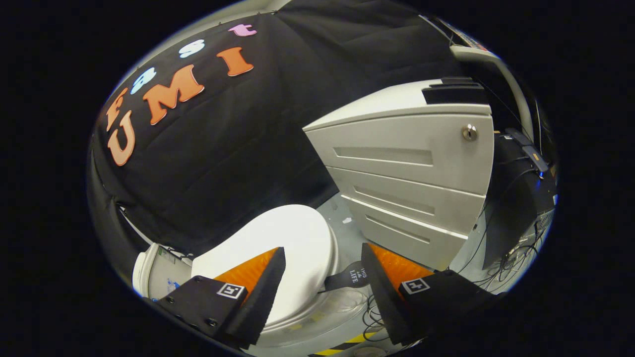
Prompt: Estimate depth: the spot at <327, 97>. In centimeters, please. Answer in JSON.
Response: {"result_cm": 115.4}

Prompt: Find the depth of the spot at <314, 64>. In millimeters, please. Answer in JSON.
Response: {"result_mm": 965}

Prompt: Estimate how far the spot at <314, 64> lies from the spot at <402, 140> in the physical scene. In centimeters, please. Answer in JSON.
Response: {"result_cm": 127.4}

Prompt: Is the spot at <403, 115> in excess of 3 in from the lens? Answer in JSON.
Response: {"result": true}

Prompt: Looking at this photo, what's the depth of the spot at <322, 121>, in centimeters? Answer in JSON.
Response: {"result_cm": 39.0}

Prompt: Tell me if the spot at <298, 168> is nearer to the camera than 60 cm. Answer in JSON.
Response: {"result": false}

